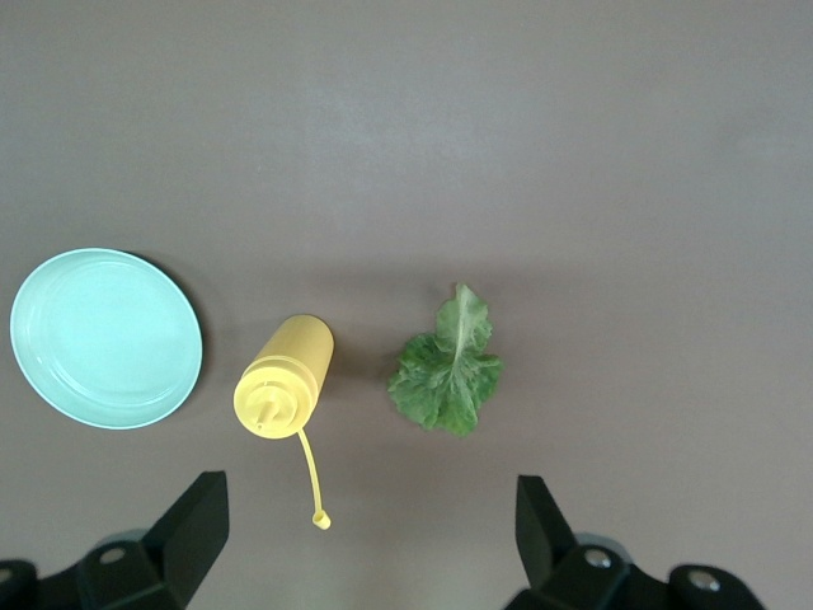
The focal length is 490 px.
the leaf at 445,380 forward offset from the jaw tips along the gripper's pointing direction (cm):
37.0
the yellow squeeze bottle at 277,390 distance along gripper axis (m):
0.212
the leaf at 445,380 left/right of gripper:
right
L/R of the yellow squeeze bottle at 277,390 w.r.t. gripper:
left
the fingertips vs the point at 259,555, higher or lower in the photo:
higher
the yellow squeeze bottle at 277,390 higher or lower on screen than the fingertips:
higher
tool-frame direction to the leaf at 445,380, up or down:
down
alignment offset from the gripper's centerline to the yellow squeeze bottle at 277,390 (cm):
left 8.9, then down 2.9
